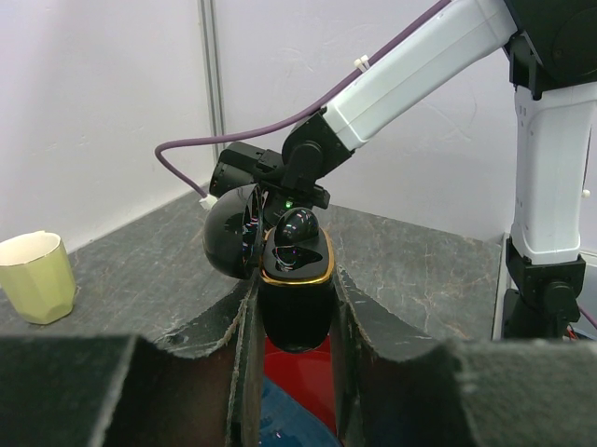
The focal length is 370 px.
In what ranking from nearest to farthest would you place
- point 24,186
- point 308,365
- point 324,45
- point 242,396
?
point 242,396, point 308,365, point 24,186, point 324,45

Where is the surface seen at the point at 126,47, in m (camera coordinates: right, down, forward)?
(-0.346, -0.348, 0.705)

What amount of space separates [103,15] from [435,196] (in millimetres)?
731

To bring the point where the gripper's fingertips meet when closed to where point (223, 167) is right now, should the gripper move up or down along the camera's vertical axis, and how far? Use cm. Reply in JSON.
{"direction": "up", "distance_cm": 8.4}

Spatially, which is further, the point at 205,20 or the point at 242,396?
the point at 205,20

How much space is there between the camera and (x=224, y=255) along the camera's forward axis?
0.326ft

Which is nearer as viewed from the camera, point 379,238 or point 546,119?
point 546,119

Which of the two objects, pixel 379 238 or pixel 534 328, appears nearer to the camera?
pixel 534 328

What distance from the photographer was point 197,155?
95.0 centimetres

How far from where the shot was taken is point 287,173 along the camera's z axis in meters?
0.39

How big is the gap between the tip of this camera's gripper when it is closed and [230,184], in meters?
0.28

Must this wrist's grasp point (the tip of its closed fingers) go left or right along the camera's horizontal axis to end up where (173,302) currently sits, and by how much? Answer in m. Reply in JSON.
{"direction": "left", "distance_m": 0.199}

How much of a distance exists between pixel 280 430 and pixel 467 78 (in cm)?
65.1

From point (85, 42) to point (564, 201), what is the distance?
765 mm

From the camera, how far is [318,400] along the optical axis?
413 mm

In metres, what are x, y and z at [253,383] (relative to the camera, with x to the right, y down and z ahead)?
(-0.013, 0.039, 0.090)

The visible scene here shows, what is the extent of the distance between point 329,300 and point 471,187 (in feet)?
2.38

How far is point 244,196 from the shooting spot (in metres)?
0.12

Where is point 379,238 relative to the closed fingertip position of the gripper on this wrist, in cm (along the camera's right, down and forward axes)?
(15.2, 0.9, 58.3)

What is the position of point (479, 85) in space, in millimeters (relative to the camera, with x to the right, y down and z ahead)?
(322, -256, 662)

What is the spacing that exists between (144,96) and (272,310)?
79.2 centimetres

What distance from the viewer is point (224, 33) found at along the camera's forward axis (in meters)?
0.86

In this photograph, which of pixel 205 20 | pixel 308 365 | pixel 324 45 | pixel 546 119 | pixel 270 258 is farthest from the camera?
pixel 205 20

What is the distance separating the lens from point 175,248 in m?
0.69

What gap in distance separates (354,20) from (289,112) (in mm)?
243

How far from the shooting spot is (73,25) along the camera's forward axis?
0.61 meters

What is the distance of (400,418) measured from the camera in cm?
5.2
